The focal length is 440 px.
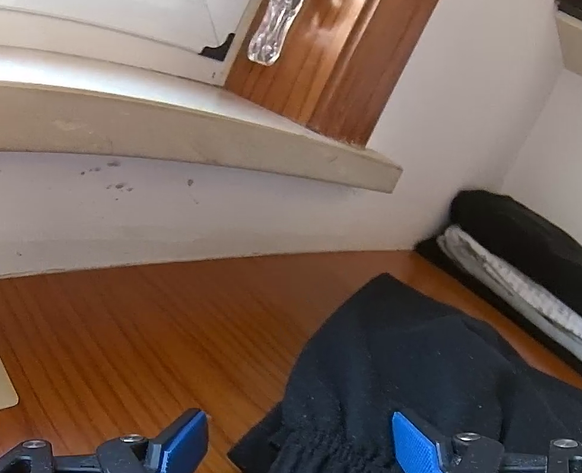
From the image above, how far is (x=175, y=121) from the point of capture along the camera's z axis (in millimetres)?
205

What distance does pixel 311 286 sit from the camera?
14.79 inches

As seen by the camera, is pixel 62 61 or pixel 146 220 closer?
pixel 62 61

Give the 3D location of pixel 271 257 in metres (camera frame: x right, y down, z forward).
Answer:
(-0.017, 0.018, 0.395)

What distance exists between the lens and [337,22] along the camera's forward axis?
308 millimetres

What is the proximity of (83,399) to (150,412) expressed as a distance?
0.102 feet

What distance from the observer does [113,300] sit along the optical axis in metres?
0.241

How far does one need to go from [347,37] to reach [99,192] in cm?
20.4

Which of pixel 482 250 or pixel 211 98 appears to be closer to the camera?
pixel 211 98

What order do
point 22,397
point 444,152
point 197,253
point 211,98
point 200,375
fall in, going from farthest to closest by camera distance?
1. point 444,152
2. point 197,253
3. point 211,98
4. point 200,375
5. point 22,397

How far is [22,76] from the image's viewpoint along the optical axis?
15.2cm

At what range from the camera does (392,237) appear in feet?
1.886

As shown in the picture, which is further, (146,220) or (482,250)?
(482,250)

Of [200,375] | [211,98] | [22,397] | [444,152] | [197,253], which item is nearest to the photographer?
[22,397]

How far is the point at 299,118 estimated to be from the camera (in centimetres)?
33.0

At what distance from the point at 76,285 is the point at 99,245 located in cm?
3.1

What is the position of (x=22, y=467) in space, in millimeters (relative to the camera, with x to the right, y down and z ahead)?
(-61, 49, 75)

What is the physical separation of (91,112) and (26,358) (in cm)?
11.3

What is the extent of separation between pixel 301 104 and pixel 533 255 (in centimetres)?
44.3

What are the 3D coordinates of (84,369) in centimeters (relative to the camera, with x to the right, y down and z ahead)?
(-9.7, 5.9, 18.3)

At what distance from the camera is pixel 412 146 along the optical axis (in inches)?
18.84

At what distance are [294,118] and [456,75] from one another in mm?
248

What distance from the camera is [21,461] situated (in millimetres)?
75
